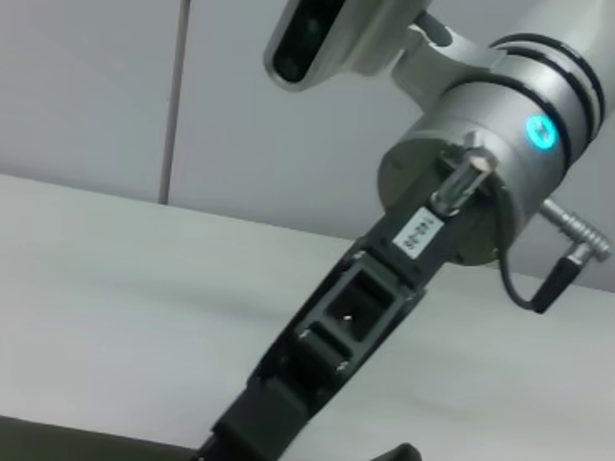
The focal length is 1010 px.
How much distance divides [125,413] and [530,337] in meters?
0.282

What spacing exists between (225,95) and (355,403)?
31.4 cm

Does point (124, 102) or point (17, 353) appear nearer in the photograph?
point (17, 353)

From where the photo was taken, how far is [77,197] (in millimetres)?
771

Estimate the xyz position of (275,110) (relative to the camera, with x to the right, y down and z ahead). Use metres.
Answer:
(-0.023, -0.090, 0.754)

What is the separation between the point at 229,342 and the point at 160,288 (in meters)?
0.079

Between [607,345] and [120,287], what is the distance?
30.4 cm

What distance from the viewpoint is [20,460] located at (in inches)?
15.77

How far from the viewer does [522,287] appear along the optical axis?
734mm

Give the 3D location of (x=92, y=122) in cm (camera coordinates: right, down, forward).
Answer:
(-16.6, -8.4, 77.5)

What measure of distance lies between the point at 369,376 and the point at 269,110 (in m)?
0.271

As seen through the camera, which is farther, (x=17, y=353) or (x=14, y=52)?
(x=14, y=52)

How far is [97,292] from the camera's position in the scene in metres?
0.601

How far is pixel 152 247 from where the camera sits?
0.688m

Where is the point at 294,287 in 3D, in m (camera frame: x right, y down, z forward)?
(-0.009, 0.037, 0.658)

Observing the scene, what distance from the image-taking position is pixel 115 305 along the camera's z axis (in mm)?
587

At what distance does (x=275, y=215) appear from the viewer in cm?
78.2

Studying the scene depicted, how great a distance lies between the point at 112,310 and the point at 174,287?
0.187 feet

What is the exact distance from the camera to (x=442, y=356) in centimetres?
59.2

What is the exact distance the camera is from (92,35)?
75.2cm

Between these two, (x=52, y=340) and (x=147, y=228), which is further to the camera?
(x=147, y=228)
